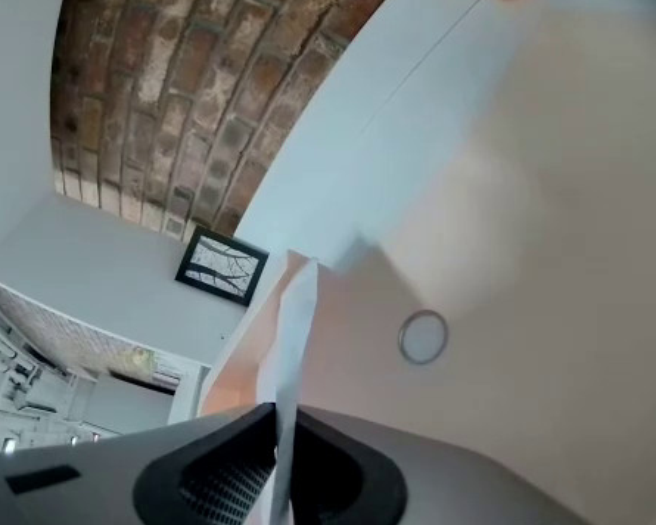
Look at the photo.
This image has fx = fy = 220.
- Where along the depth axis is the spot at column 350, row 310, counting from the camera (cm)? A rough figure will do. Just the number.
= 17
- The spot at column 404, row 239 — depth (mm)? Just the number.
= 159
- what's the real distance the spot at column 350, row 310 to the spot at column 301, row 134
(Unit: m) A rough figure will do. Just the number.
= 0.27
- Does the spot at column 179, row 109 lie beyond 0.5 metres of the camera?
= No.
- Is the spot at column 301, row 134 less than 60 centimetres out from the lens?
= Yes.
